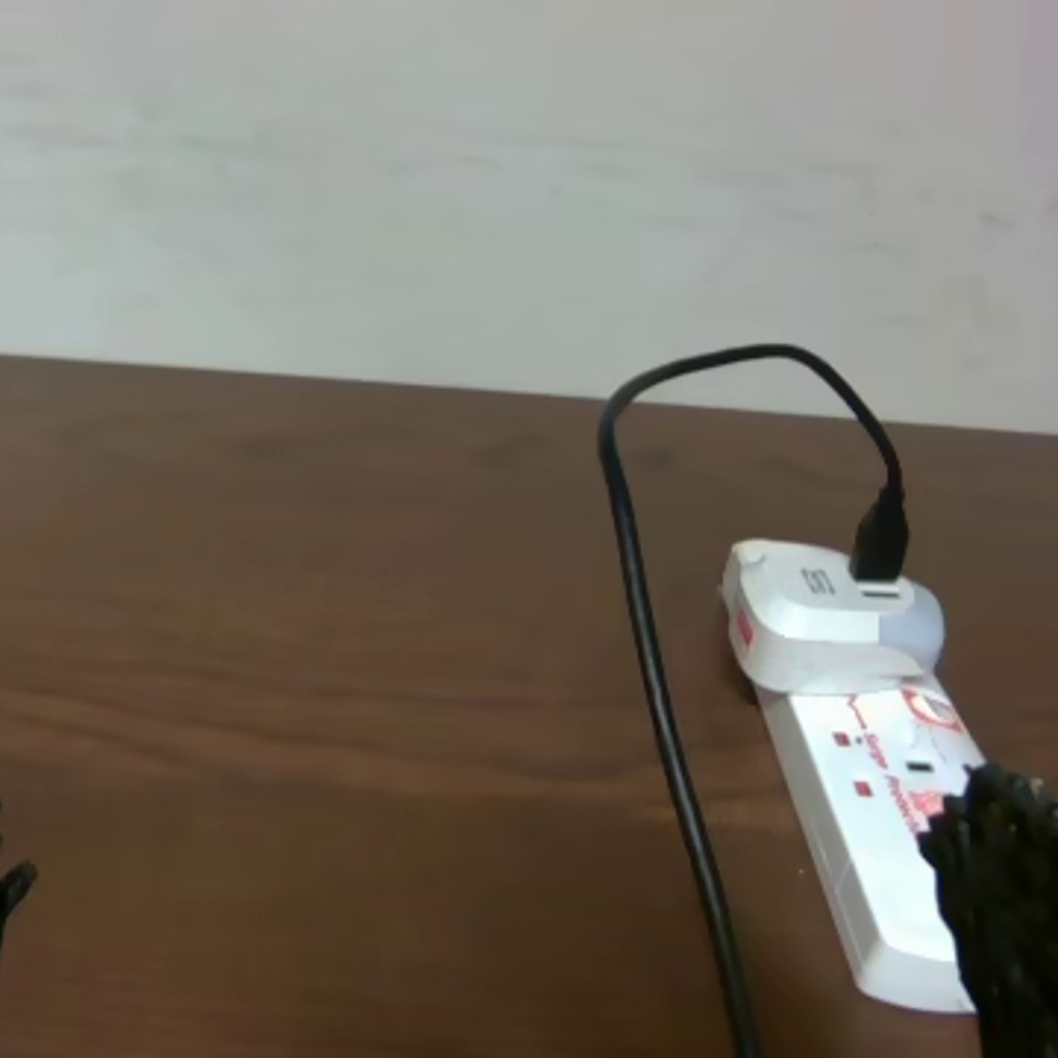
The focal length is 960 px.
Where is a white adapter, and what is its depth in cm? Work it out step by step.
Position in the image: (839, 642)
Endpoints: (795, 798), (968, 734)
Apparent size = sqrt((968 - 795)^2 + (798 - 734)^2) = 184 px
Actual size: about 6.2 cm
Distance = focal length * actual size / apparent size = 960 * 6.2 / 184 = 32.3 cm
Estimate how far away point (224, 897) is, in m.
0.28
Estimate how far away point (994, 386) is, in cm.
58.1
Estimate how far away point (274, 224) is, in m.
0.57
